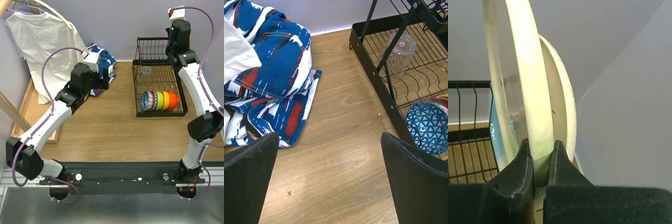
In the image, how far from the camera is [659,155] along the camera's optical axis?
0.453 m

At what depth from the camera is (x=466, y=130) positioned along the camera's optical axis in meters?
0.477

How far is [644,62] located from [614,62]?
8.6 centimetres

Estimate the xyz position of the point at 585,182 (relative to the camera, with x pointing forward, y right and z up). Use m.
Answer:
(0.079, 0.010, -0.026)

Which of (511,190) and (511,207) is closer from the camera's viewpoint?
(511,207)

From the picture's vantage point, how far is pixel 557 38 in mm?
416

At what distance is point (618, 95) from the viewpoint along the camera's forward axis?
0.533m

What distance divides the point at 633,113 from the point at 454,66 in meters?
0.387

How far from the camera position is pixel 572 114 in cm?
17.9

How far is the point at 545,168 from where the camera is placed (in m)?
0.100

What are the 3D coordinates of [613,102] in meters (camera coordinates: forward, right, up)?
(0.549, 0.134, 0.023)

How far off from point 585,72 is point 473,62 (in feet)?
0.878

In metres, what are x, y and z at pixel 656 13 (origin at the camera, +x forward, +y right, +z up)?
(0.431, 0.190, 0.193)

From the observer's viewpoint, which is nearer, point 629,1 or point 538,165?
point 538,165

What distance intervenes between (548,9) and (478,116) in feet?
1.076

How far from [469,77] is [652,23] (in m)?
0.382

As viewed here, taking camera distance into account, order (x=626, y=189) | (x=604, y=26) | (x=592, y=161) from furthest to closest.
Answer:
(x=592, y=161), (x=604, y=26), (x=626, y=189)

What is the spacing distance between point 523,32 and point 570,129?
0.094 metres

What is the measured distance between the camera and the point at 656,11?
431 millimetres

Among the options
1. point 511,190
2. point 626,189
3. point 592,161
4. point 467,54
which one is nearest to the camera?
point 626,189

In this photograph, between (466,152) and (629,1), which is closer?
(629,1)

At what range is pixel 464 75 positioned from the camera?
0.417 m

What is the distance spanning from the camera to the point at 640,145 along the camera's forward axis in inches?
19.33
